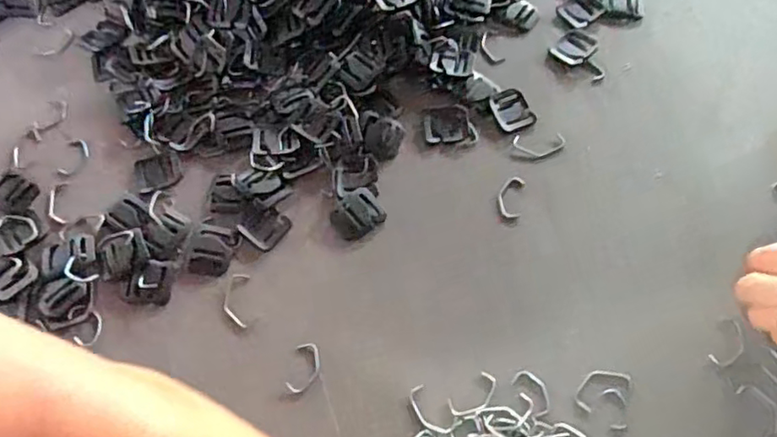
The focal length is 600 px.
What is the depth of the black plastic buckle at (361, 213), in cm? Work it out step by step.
Opposite edges: (332, 225), (376, 196)
True size ~ 3.8 cm
Size in the image = sqrt((376 - 332)**2 + (225 - 196)**2) = 53 px
Depth = focal length * true size / size in the image = 600 * 3.8 / 53 = 43.0 cm
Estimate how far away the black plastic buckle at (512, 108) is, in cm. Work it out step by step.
Opposite edges: (501, 91), (521, 130)
True size ~ 3.4 cm
Size in the image = sqrt((521 - 501)**2 + (130 - 91)**2) = 44 px
Depth = focal length * true size / size in the image = 600 * 3.4 / 44 = 46.4 cm
